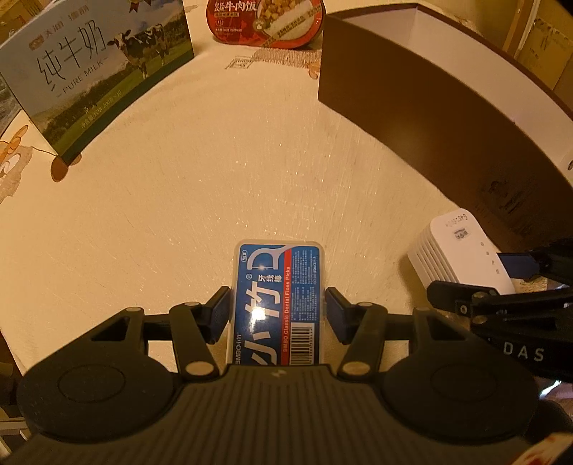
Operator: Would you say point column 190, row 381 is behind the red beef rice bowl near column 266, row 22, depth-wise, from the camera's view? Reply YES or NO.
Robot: NO
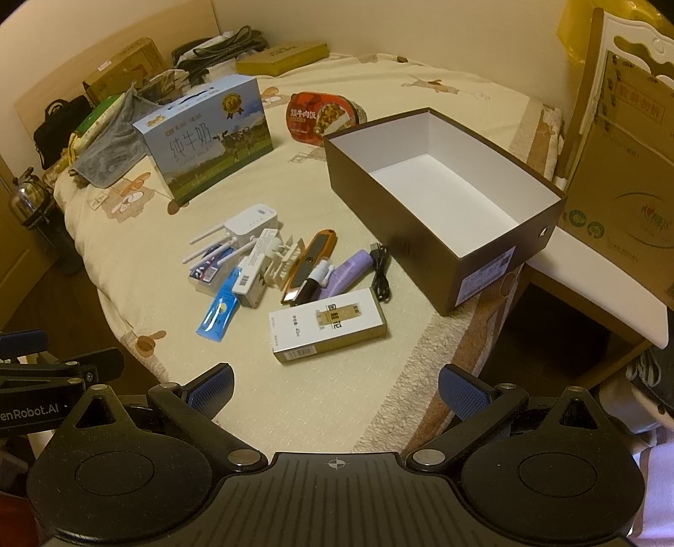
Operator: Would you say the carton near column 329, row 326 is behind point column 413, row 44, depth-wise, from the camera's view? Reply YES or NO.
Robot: NO
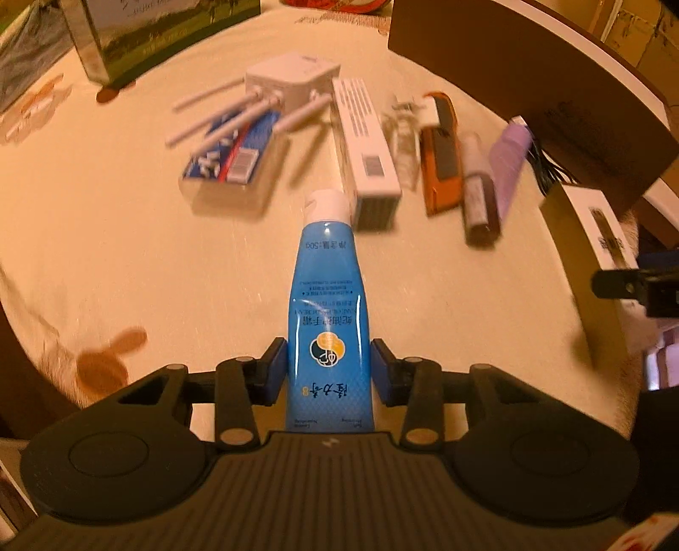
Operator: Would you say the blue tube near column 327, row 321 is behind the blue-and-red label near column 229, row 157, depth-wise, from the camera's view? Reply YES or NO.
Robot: NO
